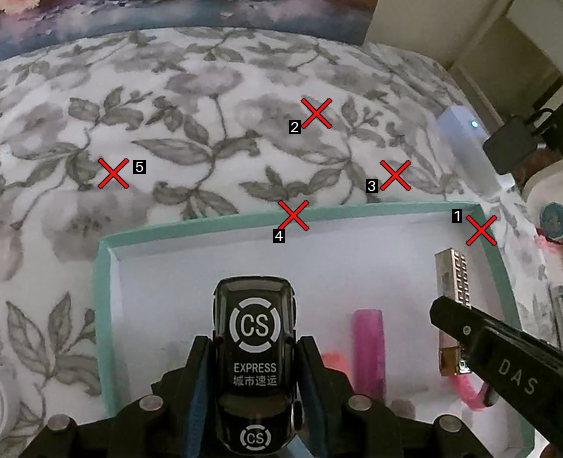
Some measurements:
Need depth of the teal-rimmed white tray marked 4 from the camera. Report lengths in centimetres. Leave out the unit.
18.3
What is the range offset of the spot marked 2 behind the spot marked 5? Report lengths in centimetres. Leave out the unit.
7.7
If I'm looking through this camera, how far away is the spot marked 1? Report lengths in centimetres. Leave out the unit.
23.5
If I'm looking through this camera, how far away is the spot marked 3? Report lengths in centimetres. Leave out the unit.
26.1
